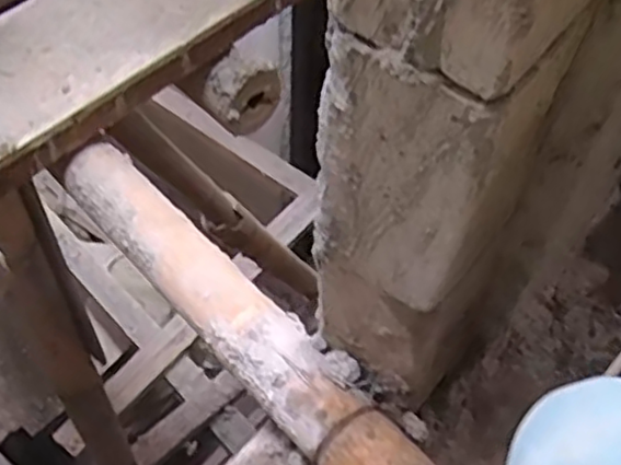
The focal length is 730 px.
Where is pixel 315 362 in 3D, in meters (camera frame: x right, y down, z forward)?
(0.005, 0.113, 0.631)

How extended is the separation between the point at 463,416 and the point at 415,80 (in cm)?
44.7

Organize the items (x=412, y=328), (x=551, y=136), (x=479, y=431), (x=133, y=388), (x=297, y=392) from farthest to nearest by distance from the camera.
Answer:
(x=133, y=388), (x=479, y=431), (x=297, y=392), (x=412, y=328), (x=551, y=136)

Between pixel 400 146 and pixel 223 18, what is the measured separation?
498mm

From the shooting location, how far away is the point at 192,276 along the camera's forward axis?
0.686m

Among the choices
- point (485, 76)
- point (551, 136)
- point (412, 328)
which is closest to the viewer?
point (485, 76)

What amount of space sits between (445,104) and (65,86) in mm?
516

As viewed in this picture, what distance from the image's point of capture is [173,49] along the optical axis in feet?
2.642

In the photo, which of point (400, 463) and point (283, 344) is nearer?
point (400, 463)

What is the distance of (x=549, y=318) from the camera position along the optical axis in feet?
2.604

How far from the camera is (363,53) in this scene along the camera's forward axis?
372 millimetres

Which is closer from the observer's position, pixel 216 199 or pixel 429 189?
pixel 429 189

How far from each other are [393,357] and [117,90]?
404 millimetres

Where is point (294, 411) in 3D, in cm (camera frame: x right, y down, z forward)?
(-1.4, 15.3, 61.7)

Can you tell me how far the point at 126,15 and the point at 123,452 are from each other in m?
1.232

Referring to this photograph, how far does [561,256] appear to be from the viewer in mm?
834

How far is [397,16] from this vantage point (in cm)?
34.8

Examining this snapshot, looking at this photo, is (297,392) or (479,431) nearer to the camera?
(297,392)

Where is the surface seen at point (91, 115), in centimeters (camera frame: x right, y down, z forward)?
(-23.1, -12.3, 75.6)

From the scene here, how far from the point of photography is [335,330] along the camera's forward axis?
0.623 m

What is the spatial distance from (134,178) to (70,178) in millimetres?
70

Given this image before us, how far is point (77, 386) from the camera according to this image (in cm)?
146.5

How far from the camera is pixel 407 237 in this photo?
1.493 feet
